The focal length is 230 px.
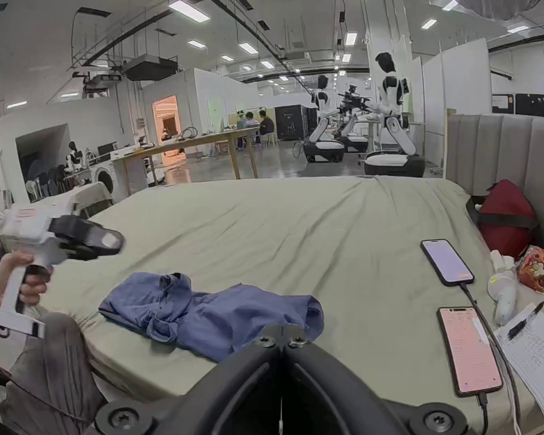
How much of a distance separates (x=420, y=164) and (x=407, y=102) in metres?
1.391

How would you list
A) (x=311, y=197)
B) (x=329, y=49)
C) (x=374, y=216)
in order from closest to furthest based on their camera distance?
1. (x=374, y=216)
2. (x=311, y=197)
3. (x=329, y=49)

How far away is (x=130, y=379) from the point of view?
263mm

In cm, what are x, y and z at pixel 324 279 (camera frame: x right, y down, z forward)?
(10.4, 12.1, 43.1)

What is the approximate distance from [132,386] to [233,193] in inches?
36.13

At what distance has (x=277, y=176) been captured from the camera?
353.9 centimetres

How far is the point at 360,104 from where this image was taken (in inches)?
83.66

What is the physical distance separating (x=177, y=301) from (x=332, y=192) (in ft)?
2.450

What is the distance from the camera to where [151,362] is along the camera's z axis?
27.9 centimetres

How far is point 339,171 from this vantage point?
129.91 inches

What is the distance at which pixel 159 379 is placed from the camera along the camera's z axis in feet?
0.826

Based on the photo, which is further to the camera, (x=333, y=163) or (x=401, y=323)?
(x=333, y=163)

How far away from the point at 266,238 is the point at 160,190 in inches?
44.56

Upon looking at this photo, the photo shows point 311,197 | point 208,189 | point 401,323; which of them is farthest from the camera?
point 208,189

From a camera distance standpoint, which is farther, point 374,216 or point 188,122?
point 188,122

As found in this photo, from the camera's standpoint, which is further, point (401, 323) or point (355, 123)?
point (355, 123)

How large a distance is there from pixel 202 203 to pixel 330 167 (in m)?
2.932

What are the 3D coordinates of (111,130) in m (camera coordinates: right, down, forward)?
(-5.530, -3.033, 6.355)

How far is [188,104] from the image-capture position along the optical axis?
6654mm

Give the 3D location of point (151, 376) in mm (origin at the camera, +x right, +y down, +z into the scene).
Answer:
(-182, 230, 255)

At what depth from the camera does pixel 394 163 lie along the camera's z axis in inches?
86.89

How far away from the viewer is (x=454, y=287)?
0.334 m

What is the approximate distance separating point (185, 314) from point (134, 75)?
796.7 cm
